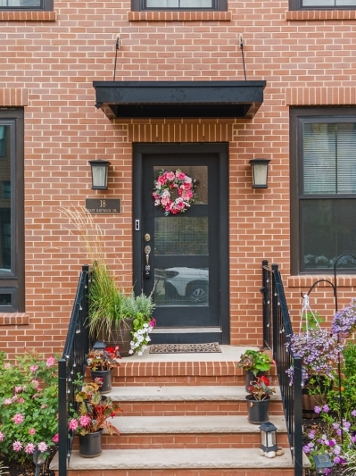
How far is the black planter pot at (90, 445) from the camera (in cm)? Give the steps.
Opposite edges: (90, 432), (90, 457)
Actual size: about 20.5 cm
Size in the image = 457 - 432 = 25 px
Focal length: about 570 px
Distance from the camera = focal length * actual size / size in the image = 570 * 20.5 / 25 = 467.4 cm
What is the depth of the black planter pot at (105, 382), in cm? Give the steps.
Opposite edges: (102, 370), (102, 393)
Actual size: about 20.7 cm
Size in the image = 393 - 370 = 23 px
Distance from the camera = focal length * actual size / size in the image = 570 * 20.7 / 23 = 513.0 cm
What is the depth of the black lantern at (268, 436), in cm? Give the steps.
Opposite edges: (267, 421), (268, 451)
Actual size: about 24.5 cm
Size in the image = sqrt((268 - 267)^2 + (451 - 421)^2) = 30 px
Distance from the camera = focal length * actual size / size in the image = 570 * 24.5 / 30 = 465.5 cm
